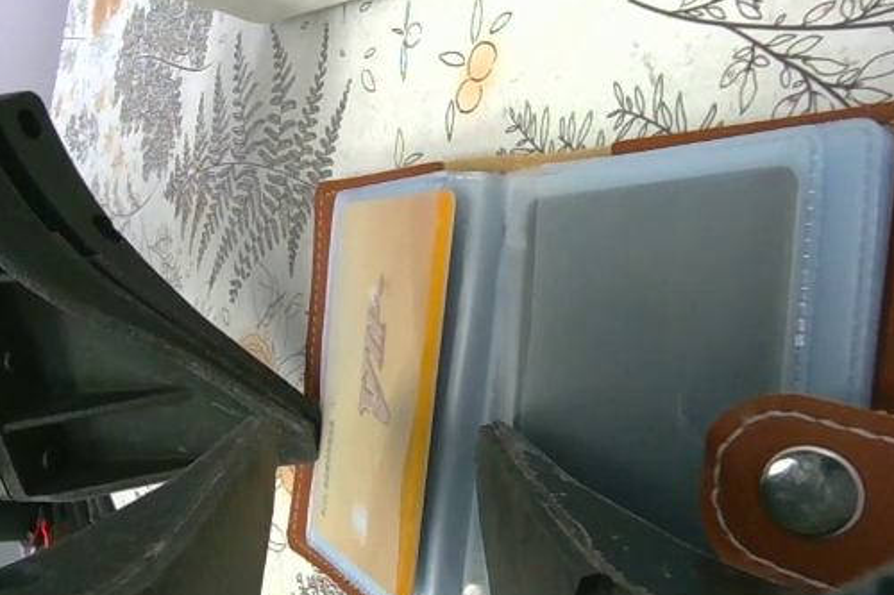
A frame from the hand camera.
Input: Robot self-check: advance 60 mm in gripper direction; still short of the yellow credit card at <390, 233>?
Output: no
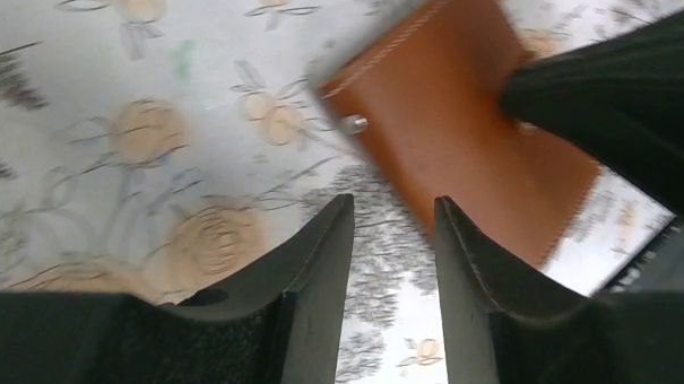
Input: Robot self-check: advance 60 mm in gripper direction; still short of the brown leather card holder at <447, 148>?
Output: no
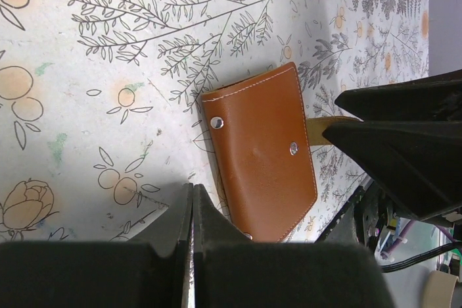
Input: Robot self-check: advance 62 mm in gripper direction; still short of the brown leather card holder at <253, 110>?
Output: no
